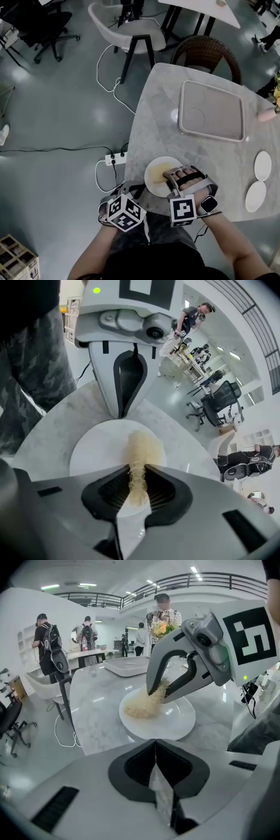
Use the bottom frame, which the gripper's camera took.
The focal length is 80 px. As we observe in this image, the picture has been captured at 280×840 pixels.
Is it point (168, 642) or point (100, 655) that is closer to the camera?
point (168, 642)

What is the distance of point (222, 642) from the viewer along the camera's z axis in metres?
0.053

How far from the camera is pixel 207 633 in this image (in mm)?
53

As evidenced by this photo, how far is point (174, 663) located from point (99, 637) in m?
4.586

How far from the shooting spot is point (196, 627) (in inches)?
2.30

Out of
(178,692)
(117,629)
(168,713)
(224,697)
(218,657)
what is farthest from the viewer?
(117,629)

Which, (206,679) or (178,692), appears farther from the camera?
(178,692)

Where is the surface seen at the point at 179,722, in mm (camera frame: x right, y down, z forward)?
(70, 42, 136)

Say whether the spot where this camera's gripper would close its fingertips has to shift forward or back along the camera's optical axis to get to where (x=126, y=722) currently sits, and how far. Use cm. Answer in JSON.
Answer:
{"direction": "forward", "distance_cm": 2.7}

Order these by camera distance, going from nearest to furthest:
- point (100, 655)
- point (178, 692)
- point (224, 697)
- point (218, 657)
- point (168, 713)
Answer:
point (218, 657), point (178, 692), point (168, 713), point (224, 697), point (100, 655)

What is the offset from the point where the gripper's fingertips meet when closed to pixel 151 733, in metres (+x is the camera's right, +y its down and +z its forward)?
(-0.009, 0.002, 0.021)

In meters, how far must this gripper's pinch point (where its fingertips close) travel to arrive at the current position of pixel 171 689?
0.075

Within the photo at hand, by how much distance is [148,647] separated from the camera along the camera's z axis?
2355 millimetres

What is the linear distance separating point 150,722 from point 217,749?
0.130 meters

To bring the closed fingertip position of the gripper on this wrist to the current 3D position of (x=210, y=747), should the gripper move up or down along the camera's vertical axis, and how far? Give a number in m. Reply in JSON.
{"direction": "down", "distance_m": 0.029}

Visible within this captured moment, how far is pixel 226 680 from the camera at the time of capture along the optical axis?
0.078 meters

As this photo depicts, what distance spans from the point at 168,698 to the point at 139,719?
6.1 centimetres

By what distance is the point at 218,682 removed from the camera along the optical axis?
0.085 m

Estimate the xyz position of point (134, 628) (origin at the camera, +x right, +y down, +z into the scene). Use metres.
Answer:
(-0.406, -3.734, 3.560)

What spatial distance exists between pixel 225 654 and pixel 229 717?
19.3 centimetres

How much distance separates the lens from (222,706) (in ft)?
0.584

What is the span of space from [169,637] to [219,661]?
0.072 metres

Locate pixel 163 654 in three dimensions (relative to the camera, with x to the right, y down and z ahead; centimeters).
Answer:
(3.1, -6.2, 10.1)

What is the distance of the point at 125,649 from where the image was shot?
3.823 m

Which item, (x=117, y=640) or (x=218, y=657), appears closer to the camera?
(x=218, y=657)

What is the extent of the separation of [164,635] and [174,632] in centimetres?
54.1

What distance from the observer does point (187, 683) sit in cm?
10.9
